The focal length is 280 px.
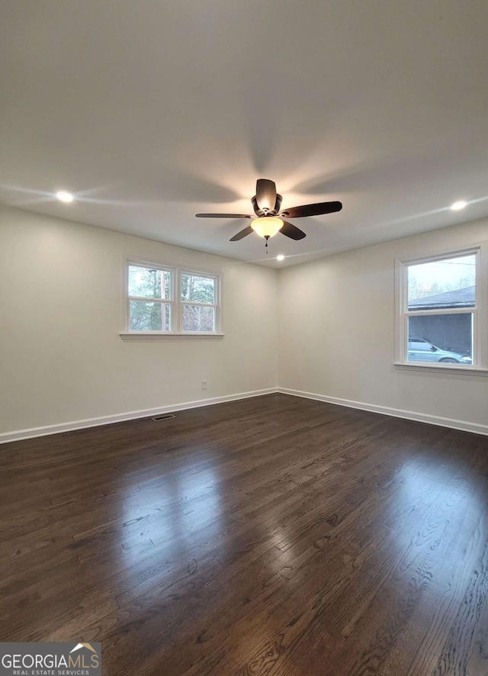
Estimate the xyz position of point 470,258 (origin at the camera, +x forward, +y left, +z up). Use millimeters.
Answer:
(3646, -2984, 1052)

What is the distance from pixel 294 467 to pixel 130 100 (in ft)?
10.2

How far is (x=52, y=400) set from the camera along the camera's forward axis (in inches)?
138

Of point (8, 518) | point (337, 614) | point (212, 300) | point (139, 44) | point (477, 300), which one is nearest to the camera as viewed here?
point (337, 614)

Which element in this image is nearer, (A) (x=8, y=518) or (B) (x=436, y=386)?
(A) (x=8, y=518)

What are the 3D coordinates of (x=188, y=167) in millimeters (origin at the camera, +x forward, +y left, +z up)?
(2449, 490, 1511)

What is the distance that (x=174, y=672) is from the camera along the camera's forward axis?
39.5 inches

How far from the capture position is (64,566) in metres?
1.49

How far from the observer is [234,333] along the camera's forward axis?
5.37 metres

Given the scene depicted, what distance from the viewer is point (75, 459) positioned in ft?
9.07

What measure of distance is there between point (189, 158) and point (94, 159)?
825 millimetres

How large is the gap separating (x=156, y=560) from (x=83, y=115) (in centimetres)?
286

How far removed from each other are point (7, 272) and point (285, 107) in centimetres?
342

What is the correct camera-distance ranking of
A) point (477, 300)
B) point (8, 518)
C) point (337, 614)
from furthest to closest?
point (477, 300), point (8, 518), point (337, 614)

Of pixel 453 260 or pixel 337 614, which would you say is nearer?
pixel 337 614

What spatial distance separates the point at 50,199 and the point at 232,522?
12.0ft

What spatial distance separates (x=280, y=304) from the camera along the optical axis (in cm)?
607

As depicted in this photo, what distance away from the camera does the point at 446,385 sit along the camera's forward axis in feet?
12.5

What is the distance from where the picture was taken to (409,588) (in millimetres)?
1360

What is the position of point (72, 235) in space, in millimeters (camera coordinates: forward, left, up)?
(3625, 2256, 1345)

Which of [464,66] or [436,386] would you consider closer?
[464,66]

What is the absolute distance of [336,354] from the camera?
5.05 m

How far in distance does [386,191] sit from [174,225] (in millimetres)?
2580
